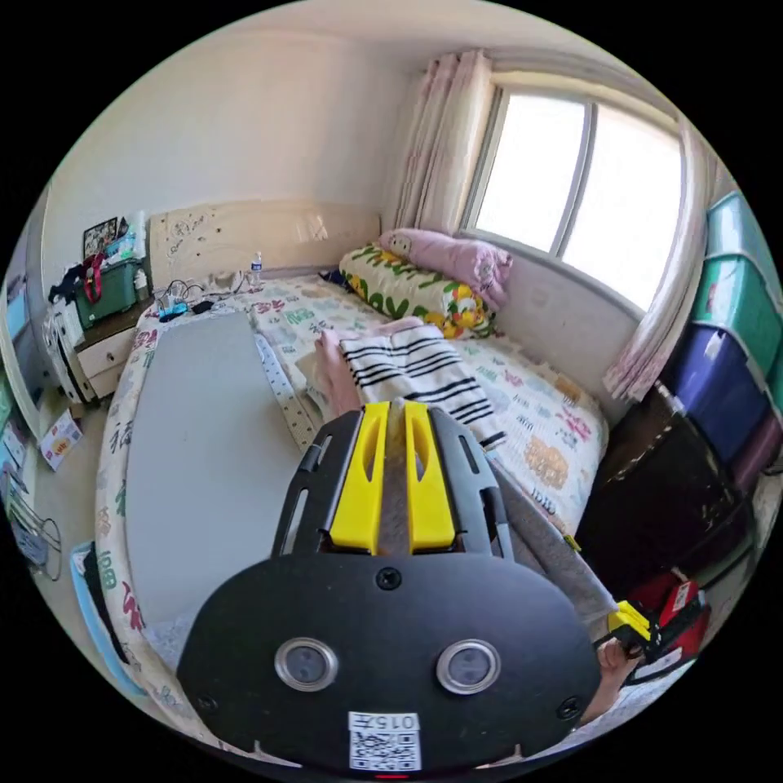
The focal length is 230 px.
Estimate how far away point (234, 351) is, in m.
0.707
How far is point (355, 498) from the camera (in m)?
0.072
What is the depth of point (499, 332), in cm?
143.4
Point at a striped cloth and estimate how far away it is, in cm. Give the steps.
Position in the image: (417, 365)
Endpoints: (340, 341), (487, 398)
Apparent size = sqrt((487 - 340)**2 + (398 - 341)**2) = 158 px
True size ~ 36.3 cm
Distance from the camera = focal length * true size / apparent size = 230 * 36.3 / 158 = 52.8 cm
